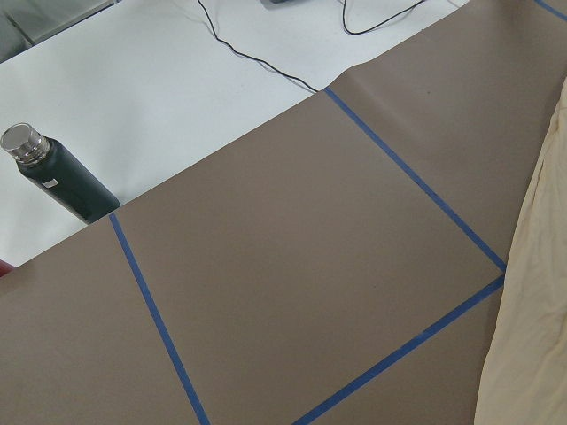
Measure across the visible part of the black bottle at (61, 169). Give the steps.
True span ≈ 6.6 cm
Opposite edges: (42, 189), (73, 157)
Span in the image = √((73 - 42)² + (189 - 157)²) = 45 px
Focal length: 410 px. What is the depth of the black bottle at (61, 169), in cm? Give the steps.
Depth = focal length × true span / span in the image = 410 × 6.6 / 45 = 60.1 cm
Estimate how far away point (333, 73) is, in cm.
84.4
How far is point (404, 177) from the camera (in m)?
0.587
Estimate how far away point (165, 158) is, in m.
0.807
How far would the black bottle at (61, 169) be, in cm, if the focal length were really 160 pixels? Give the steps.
Depth = focal length × true span / span in the image = 160 × 6.6 / 45 = 23.5 cm
